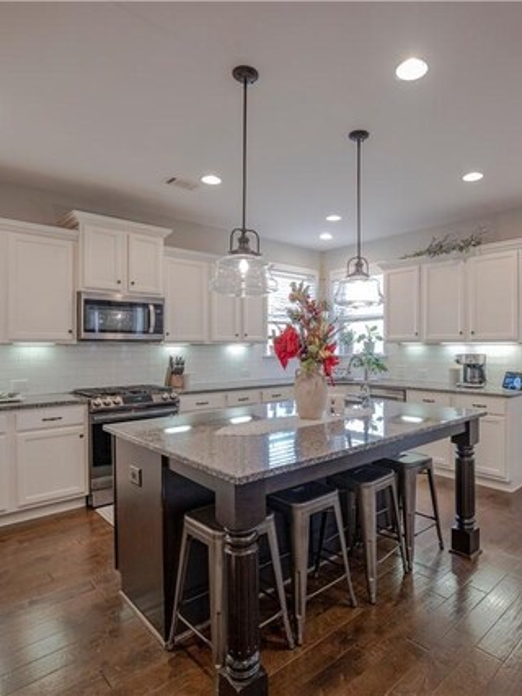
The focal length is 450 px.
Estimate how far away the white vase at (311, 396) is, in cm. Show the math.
Edges: (314, 367), (314, 420)
True size: about 32.0 cm
Apparent size = 420 - 367 = 53 px
Depth = focal length * true size / apparent size = 450 * 32.0 / 53 = 271.7 cm
